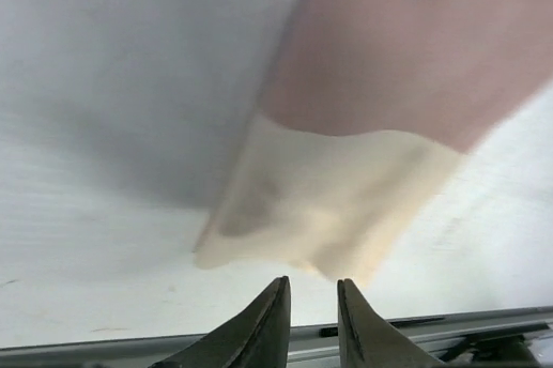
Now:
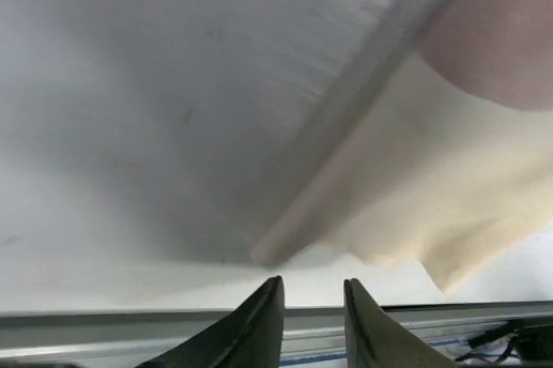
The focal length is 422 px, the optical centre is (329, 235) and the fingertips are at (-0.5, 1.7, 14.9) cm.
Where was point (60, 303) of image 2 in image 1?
[47, 334]
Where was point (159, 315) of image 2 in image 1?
[128, 343]
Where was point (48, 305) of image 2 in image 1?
[38, 337]
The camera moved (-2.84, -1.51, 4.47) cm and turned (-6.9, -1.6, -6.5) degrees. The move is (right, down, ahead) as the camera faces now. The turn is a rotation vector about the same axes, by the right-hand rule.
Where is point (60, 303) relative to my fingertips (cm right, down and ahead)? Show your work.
Same point in image 1: (47, 334)
Lens distortion: small
Without the rotation = (47, 334) rotated by (6.9, 1.6, 6.5) degrees = (62, 250)
Disparity in y = 250 - 303 = -53 px
Pixels from centre = 250 - 235 = 15 px
Depth = (focal length · move down - pixels from centre · move ahead) / disparity = (422 · (-1.51) - 15 · 4.47) / (-53) = (-637.22 - 67.05) / (-53) = -704.27 / (-53) = 13.3 cm
Right of the camera = (x - centre x) · depth / focal length = (60 - 329) · 13.3 / 422 = -8.5 cm
Down from the camera = (y - centre y) · depth / focal length = (303 - 235) · 13.3 / 422 = 2.1 cm
Offset = (right, down, depth) - fingertips = (-8.5, 2.1, 13.3) - (-0.5, 1.7, 14.9) = (-8.0, 0.4, -1.6) cm
Between the fingers? no
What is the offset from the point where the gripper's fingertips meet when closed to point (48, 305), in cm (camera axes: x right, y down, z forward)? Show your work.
Same point in image 1: (38, 337)
Lens distortion: small
Without the rotation = (38, 337) rotated by (6.9, 1.6, 6.5) degrees = (53, 252)
Disparity in y = 252 - 305 = -53 px
Pixels from centre = 252 - 235 = 17 px
Depth = (focal length · move down - pixels from centre · move ahead) / disparity = (422 · (-1.51) - 17 · 4.47) / (-53) = (-637.22 - 75.99) / (-53) = -713.21 / (-53) = 13.5 cm
Right of the camera = (x - centre x) · depth / focal length = (48 - 329) · 13.5 / 422 = -9.0 cm
Down from the camera = (y - centre y) · depth / focal length = (305 - 235) · 13.5 / 422 = 2.2 cm
Offset = (right, down, depth) - fingertips = (-9.0, 2.2, 13.5) - (-0.5, 1.7, 14.9) = (-8.5, 0.5, -1.4) cm
Between the fingers? no
